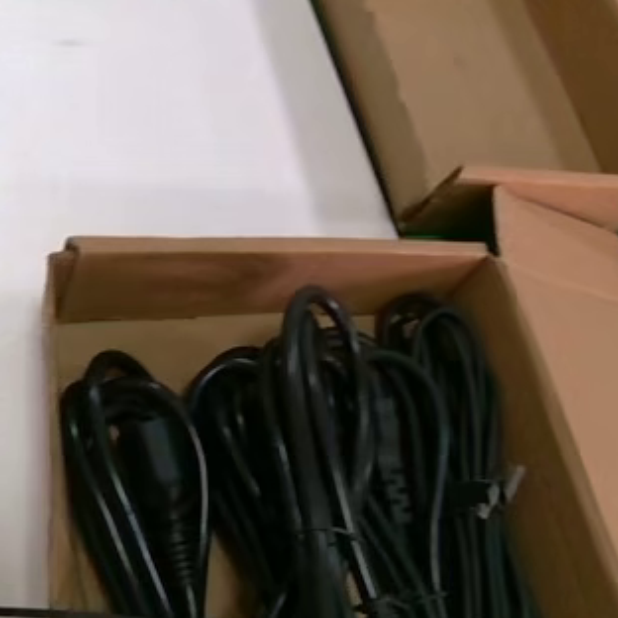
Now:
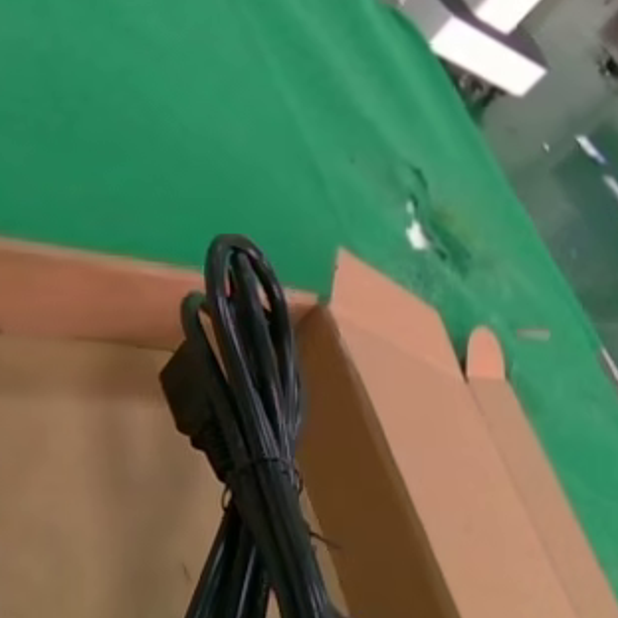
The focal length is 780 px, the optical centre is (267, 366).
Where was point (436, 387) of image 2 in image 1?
out of view
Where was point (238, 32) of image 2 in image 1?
out of view
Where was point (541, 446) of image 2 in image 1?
out of view
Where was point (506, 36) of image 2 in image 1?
out of view
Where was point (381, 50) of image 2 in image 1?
out of view
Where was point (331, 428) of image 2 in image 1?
out of view
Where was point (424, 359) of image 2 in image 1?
out of view
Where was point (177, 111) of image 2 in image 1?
out of view
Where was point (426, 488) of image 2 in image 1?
out of view
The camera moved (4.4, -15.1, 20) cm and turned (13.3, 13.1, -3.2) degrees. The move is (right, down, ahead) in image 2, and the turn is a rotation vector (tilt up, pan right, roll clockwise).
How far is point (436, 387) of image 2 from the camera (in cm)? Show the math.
Same point in image 1: out of view, so can't triangulate
Estimated depth ≈ 46.7 cm
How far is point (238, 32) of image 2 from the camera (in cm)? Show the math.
Same point in image 1: out of view, so can't triangulate
Estimated depth ≈ 62.7 cm
